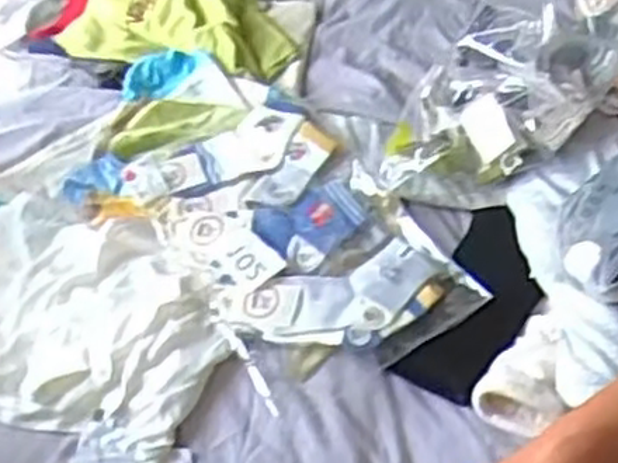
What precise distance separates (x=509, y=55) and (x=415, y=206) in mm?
205

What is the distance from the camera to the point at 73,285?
1037mm

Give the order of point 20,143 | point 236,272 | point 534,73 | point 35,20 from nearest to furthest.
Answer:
point 534,73, point 236,272, point 20,143, point 35,20

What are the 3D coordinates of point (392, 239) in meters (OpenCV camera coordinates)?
(0.089, 0.008, 0.999)

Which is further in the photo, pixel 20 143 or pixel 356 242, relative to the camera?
pixel 20 143

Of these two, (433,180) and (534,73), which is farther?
(433,180)

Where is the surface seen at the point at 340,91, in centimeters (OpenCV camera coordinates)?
(4.0, -17.6, 118.7)

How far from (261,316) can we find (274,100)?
1.054 feet

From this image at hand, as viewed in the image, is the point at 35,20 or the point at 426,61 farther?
the point at 35,20

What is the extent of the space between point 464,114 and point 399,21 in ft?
1.029

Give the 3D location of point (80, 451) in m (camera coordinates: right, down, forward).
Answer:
(-0.213, 0.206, 0.929)

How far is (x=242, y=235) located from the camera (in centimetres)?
102.9

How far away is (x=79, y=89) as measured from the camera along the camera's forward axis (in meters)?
1.216

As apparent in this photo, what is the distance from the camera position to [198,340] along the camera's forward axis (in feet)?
3.174

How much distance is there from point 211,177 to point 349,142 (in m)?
0.164

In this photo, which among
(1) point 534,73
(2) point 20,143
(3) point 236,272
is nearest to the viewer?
(1) point 534,73

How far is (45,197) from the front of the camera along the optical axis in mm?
1130

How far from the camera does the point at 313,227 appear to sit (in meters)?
1.016

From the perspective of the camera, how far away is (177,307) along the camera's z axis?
0.979 meters

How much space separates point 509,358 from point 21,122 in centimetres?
66.9

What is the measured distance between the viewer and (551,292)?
3.012ft

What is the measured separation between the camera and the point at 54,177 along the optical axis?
114.5 centimetres

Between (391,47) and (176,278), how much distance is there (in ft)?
1.441
